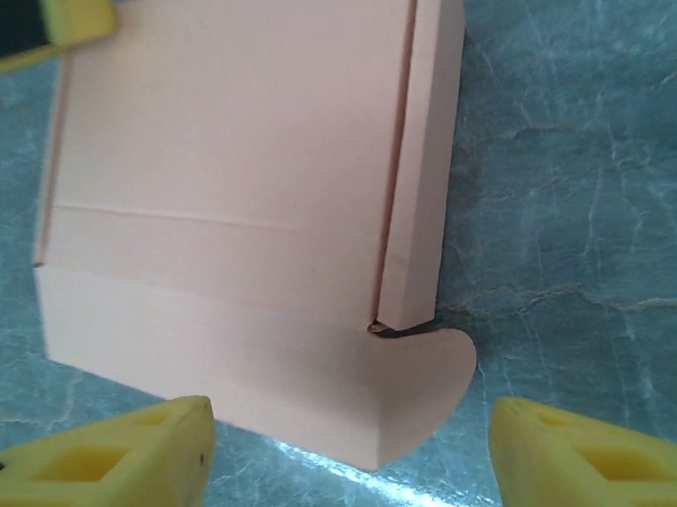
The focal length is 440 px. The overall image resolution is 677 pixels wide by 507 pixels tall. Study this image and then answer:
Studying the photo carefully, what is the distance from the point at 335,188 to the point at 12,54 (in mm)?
103

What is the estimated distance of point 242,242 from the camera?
13.2cm

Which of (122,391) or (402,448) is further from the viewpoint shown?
(122,391)

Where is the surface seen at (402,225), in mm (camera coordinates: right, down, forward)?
(17, -7, 113)

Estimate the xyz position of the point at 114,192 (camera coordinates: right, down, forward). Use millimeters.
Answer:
(-79, -22, 157)

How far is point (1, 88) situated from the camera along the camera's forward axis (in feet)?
0.88

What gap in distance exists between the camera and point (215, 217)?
0.449ft

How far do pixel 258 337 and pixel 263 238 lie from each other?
0.03m

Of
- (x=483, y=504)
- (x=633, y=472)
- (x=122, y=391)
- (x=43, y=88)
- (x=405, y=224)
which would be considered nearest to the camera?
(x=633, y=472)

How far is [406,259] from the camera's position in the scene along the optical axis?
0.371 ft

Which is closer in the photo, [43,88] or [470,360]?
[470,360]

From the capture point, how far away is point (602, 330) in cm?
12.6

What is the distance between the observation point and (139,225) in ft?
0.50

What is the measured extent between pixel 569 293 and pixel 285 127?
0.10 meters

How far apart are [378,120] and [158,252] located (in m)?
0.08

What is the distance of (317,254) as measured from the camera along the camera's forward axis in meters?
0.12

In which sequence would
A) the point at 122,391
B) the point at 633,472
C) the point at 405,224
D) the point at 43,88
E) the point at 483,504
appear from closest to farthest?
1. the point at 633,472
2. the point at 405,224
3. the point at 483,504
4. the point at 122,391
5. the point at 43,88

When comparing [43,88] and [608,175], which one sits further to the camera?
[43,88]

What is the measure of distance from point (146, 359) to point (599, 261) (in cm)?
14.8

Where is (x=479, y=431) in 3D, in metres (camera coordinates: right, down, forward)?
(0.045, 0.057, 0.140)

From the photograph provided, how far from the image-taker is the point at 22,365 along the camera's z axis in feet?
0.81

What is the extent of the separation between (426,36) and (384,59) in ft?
0.04

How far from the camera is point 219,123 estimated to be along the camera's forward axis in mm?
138
